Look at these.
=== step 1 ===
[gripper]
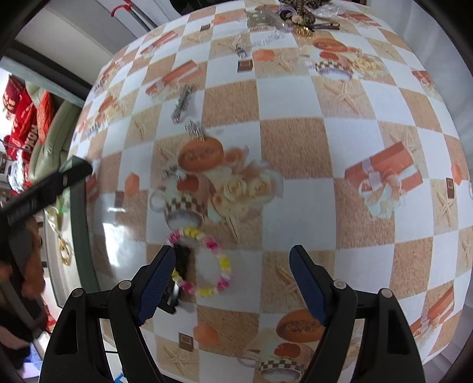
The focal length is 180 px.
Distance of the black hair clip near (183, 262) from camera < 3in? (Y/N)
N
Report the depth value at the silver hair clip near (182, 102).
8in
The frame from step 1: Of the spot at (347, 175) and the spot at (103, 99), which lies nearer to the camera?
the spot at (347, 175)
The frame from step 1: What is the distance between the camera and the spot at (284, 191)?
6in
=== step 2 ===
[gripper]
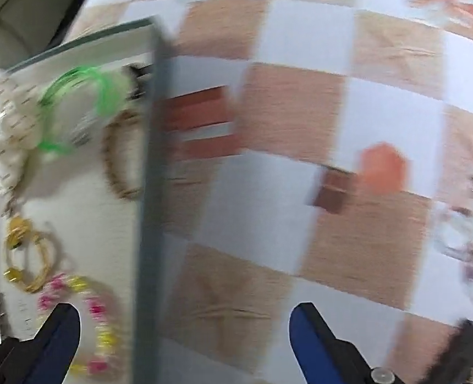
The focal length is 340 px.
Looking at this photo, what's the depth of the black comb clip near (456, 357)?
5in
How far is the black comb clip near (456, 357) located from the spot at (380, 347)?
2in
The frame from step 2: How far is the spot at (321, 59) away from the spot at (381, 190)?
4in
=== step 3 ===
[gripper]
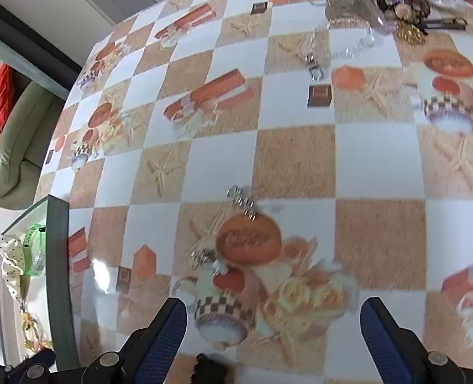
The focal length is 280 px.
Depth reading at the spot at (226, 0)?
13in
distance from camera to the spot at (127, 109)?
13in
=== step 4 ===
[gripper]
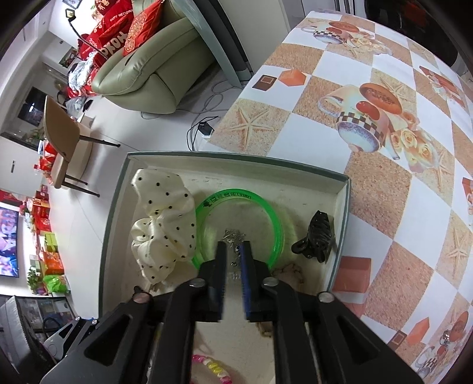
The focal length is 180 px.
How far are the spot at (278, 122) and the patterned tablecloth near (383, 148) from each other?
4in
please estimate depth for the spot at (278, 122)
6in
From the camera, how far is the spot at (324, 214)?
5in
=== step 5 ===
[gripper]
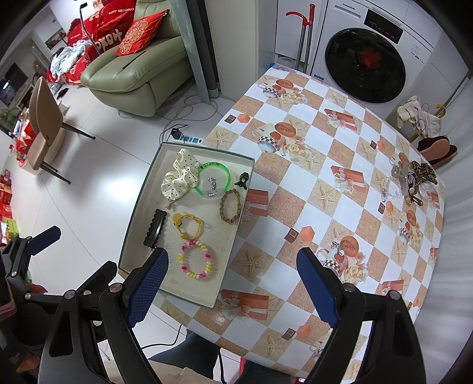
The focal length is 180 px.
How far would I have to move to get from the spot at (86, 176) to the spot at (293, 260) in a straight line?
59in
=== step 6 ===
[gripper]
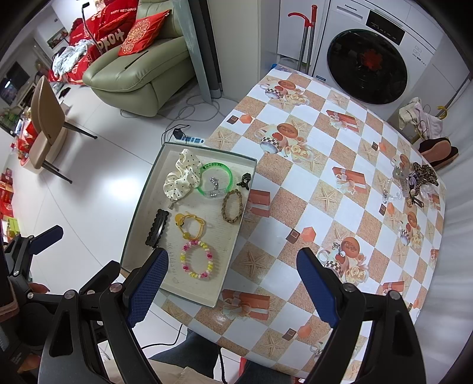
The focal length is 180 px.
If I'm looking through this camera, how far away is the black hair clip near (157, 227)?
14in
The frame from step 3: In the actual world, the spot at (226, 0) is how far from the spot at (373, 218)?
14in
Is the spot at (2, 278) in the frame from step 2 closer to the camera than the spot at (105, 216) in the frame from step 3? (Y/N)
Y
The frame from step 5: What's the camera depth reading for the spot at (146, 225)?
14in
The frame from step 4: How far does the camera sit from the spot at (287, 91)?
6in
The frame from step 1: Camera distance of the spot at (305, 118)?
6in
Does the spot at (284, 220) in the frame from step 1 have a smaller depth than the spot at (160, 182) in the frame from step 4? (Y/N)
N
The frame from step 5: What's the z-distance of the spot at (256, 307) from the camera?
12in
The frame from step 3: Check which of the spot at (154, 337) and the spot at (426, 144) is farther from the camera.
the spot at (426, 144)
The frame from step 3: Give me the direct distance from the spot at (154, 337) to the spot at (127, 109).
13in
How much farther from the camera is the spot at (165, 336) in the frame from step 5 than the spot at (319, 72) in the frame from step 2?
22in
